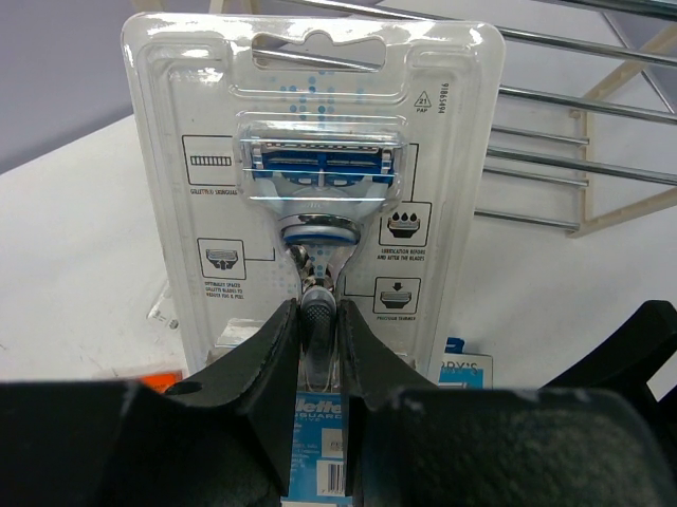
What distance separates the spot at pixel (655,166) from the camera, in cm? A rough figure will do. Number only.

57

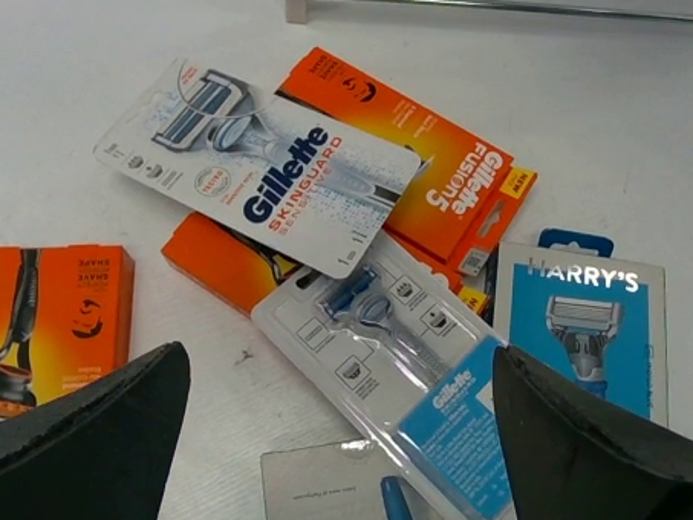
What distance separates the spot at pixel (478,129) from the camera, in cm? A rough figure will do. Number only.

47

